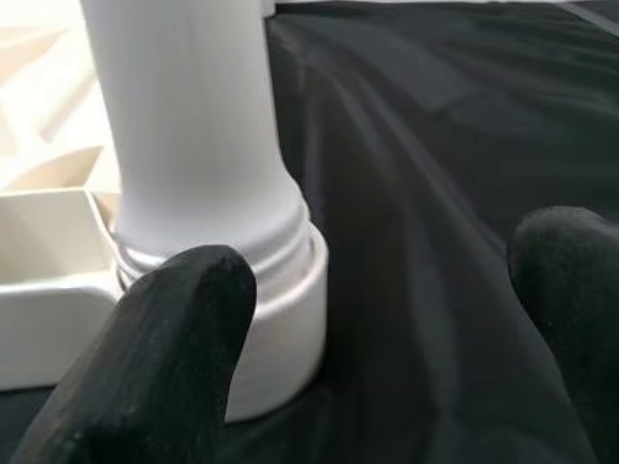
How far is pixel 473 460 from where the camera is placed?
0.14m

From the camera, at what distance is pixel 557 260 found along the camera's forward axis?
8.6cm

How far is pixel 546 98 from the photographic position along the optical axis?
0.36 metres

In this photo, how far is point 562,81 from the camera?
39.4 cm

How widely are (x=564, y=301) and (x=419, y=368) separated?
0.09m

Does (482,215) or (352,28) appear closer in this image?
(482,215)

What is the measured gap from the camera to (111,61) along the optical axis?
4.44 inches

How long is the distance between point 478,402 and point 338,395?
0.119 ft

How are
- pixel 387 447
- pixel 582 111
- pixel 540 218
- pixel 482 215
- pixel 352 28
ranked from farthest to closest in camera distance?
pixel 352 28 > pixel 582 111 > pixel 482 215 > pixel 387 447 > pixel 540 218

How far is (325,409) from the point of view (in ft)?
0.51

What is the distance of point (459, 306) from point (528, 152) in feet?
0.49

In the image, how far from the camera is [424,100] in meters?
0.36

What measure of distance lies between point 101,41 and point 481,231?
0.16 m

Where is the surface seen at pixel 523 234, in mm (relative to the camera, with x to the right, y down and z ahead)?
(37, 0, 99)

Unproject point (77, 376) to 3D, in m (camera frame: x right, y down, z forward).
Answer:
(-0.026, 0.016, 0.067)

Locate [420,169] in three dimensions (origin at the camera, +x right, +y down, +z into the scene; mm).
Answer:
(54, -30, 277)

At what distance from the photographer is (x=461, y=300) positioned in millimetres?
187

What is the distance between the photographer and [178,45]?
109 mm

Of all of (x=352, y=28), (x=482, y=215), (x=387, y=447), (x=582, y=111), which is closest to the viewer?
(x=387, y=447)

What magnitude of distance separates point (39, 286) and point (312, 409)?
0.255ft

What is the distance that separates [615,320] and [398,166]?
0.706ft

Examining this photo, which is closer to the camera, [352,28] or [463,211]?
[463,211]

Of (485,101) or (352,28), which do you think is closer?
(485,101)
